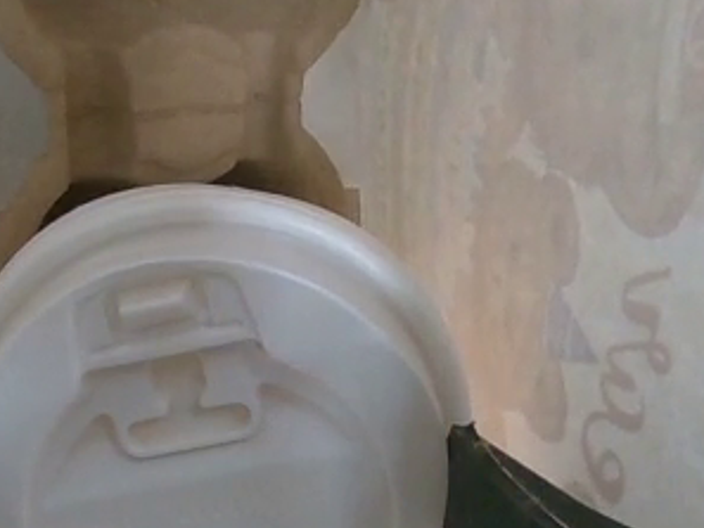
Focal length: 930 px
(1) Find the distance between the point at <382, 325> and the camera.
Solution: 14.1 cm, roughly.
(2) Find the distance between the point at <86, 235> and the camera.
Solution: 13.6 cm, roughly.
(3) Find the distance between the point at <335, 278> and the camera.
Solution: 13.9 cm, roughly.
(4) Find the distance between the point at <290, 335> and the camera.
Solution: 13.7 cm, roughly.
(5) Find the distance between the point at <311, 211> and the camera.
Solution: 14.5 cm, roughly.
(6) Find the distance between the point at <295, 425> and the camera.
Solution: 14.2 cm, roughly.
